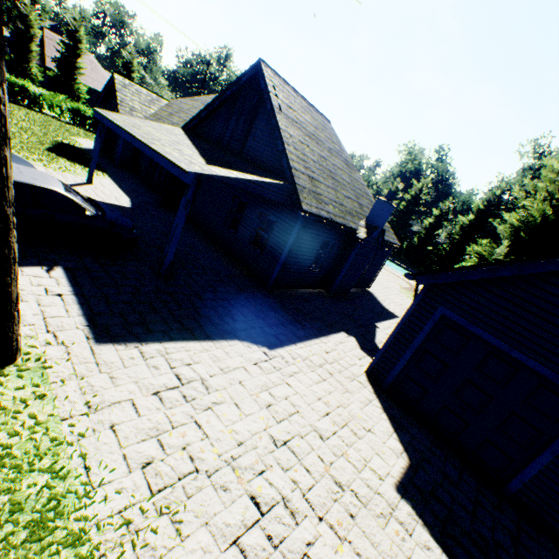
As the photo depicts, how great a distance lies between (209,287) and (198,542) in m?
6.72

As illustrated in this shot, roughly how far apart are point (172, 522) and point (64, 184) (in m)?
8.21

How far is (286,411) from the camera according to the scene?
5.89 meters

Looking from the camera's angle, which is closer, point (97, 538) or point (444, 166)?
point (97, 538)

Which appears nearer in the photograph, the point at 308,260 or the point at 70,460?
the point at 70,460

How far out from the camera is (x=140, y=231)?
11016 mm

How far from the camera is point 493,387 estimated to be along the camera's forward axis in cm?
673

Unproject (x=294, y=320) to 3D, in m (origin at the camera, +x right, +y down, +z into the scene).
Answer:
(0.54, 1.46, 9.86)

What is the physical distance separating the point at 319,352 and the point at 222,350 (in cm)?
329

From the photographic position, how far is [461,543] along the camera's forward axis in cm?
491

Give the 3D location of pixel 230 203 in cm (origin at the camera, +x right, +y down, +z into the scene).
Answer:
(-231, -354, 1309)

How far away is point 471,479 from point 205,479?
632cm

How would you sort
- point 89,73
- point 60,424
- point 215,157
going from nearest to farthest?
point 60,424 → point 215,157 → point 89,73

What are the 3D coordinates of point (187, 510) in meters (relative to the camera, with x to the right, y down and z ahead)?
(-1.19, 2.99, 3.62)

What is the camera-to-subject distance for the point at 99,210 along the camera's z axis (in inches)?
315

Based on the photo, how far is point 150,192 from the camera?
55.2ft

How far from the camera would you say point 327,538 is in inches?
159

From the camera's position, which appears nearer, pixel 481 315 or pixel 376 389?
pixel 481 315

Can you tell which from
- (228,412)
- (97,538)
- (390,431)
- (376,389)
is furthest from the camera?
(376,389)

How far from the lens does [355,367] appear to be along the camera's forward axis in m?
8.83

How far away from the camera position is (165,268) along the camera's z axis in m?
8.59

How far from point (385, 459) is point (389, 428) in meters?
1.10

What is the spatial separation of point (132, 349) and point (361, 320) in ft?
32.4
